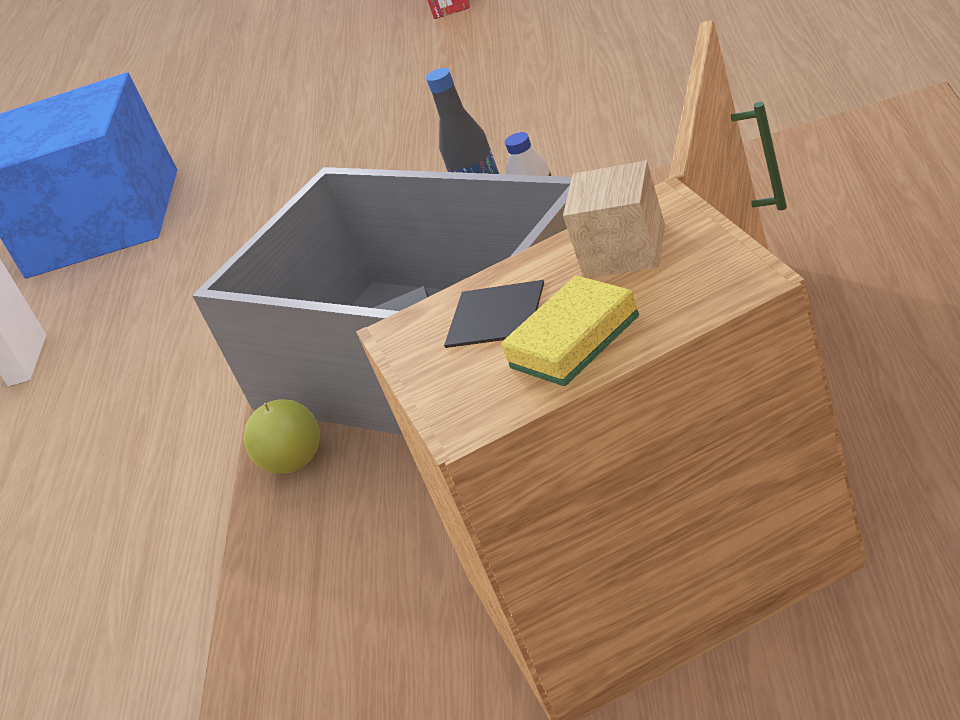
farther from viewpoint the spot at (x=318, y=244) vs the tile at (x=492, y=313) = The spot at (x=318, y=244).
depth of the block at (x=614, y=220) = 1.12m.
the sponge at (x=570, y=330) depth from viewpoint = 1.06m.
depth of the spot at (x=635, y=191) = 1.12m.
farthest of the spot at (x=919, y=103) and the spot at (x=38, y=472) = The spot at (x=38, y=472).
